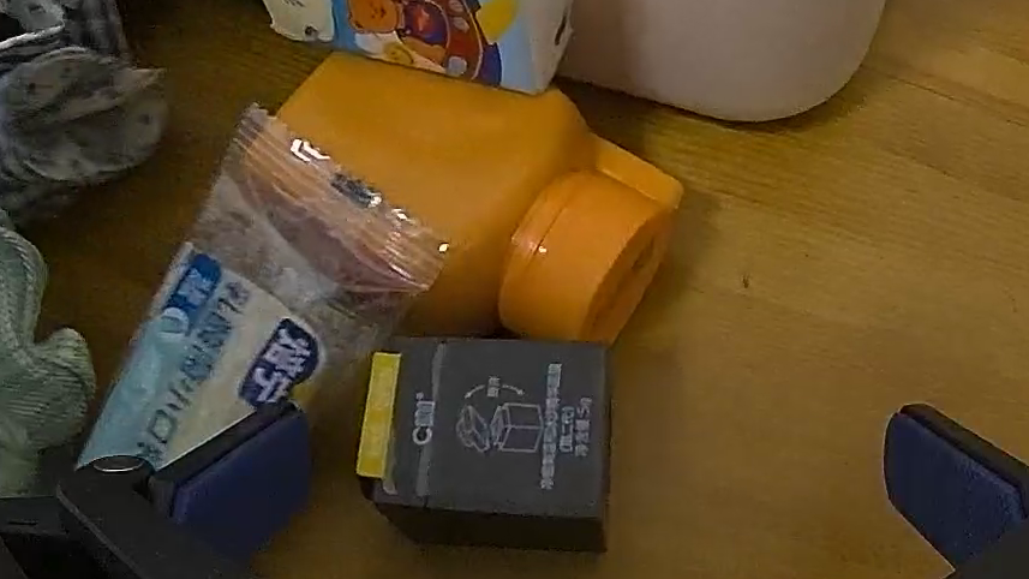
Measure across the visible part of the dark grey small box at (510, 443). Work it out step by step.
Physical span ≈ 4.3 cm
Edge pixels: (361, 437), (610, 448)
Apparent span = sqrt((610 - 361)^2 + (448 - 437)^2) = 249 px
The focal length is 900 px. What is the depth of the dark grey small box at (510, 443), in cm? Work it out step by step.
Depth = focal length * physical span / apparent span = 900 * 4.3 / 249 = 15.5 cm
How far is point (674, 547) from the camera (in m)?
0.168
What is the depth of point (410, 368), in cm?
15.4
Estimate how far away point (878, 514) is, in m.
0.170
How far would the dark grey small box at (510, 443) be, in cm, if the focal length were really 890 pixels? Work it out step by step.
Depth = focal length * physical span / apparent span = 890 * 4.3 / 249 = 15.4 cm
